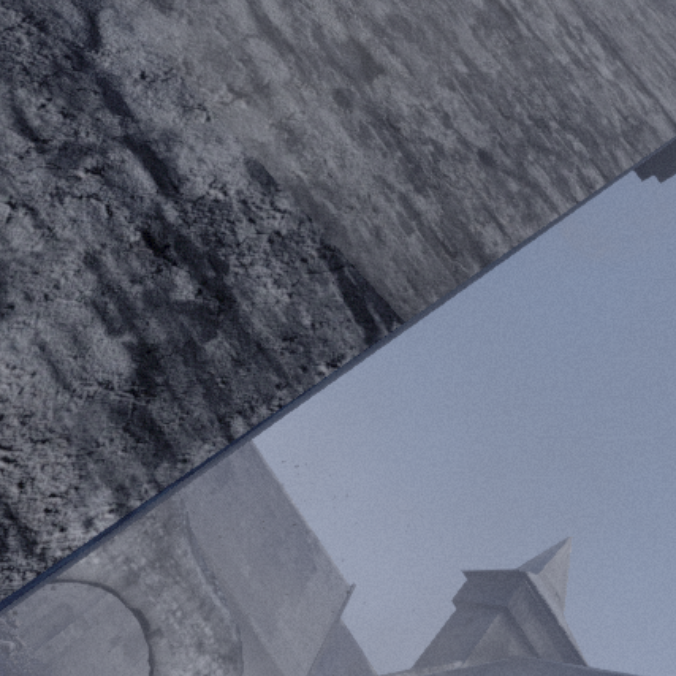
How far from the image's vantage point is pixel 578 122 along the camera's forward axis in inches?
101

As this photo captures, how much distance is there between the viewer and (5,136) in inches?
52.3

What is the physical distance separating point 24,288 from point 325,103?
1178 millimetres

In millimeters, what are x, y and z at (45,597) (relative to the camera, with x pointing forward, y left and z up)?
(23547, 11948, -10526)

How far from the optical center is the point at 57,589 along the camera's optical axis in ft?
78.1

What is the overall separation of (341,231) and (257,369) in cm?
56

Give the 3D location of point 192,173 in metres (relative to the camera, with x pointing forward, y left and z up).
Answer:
(1.51, 0.42, 0.50)

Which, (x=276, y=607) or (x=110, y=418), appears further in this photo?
(x=276, y=607)

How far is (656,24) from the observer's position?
370 centimetres

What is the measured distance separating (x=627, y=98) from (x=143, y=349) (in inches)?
128

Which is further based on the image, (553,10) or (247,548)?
(247,548)

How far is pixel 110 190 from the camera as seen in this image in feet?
4.56

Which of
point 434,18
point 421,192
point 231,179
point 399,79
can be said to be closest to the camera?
point 231,179

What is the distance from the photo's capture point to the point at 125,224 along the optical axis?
1.37 m

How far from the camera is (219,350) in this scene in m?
1.36

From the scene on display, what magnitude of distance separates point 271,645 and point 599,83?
28462 millimetres

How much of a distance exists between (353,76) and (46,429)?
1622mm

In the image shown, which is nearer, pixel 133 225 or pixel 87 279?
pixel 87 279

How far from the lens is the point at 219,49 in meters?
1.72

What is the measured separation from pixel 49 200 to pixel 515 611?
24696mm

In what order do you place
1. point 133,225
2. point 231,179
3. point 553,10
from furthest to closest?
point 553,10 → point 231,179 → point 133,225

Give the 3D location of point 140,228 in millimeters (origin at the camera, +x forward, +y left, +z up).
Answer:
(1385, 520, 301)

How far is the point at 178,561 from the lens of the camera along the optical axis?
9063 millimetres
